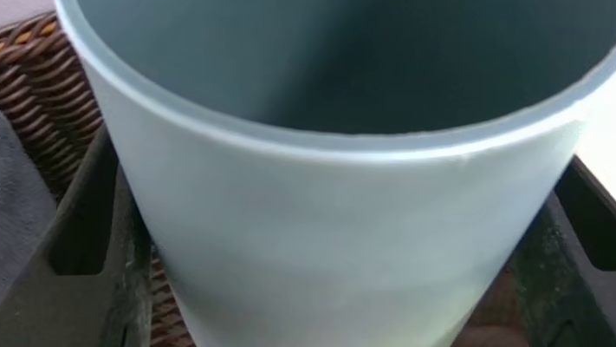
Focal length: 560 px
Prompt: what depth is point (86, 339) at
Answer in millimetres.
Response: 73 mm

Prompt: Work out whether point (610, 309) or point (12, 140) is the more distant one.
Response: Point (12, 140)

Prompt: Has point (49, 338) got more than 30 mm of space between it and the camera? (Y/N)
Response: Y

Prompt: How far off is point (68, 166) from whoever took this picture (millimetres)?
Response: 258 mm

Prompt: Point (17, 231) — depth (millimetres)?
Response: 192 mm

